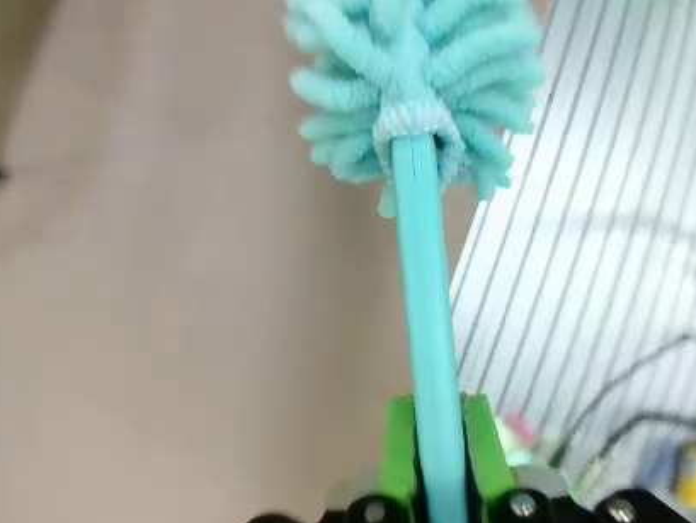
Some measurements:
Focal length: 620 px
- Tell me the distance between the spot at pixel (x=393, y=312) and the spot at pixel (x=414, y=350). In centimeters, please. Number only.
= 39.2
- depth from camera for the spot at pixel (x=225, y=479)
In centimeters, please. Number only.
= 50.7
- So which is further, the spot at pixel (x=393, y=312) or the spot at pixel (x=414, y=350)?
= spot at pixel (x=393, y=312)
